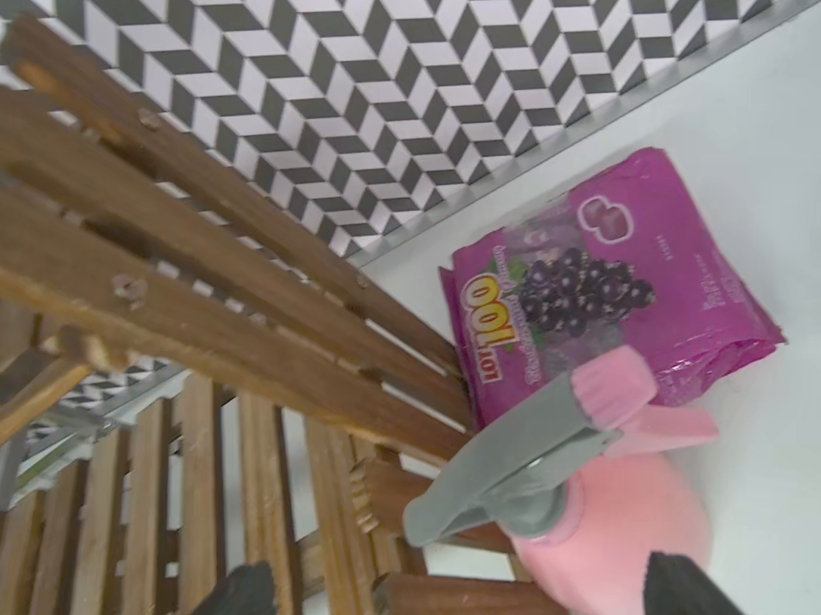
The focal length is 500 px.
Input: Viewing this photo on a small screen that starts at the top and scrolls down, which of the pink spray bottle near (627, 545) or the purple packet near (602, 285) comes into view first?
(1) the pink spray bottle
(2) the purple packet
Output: 2
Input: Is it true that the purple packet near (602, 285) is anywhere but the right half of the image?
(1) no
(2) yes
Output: 1
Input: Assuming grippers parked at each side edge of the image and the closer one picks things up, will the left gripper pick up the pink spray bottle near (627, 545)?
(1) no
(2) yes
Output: 1
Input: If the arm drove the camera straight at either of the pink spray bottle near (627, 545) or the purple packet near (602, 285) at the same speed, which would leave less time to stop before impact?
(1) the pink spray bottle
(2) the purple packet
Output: 1
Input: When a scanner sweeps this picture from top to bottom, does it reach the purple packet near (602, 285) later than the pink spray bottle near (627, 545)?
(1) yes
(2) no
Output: 2
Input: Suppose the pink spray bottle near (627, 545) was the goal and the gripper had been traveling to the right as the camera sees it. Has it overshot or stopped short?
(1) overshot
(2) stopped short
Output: 2
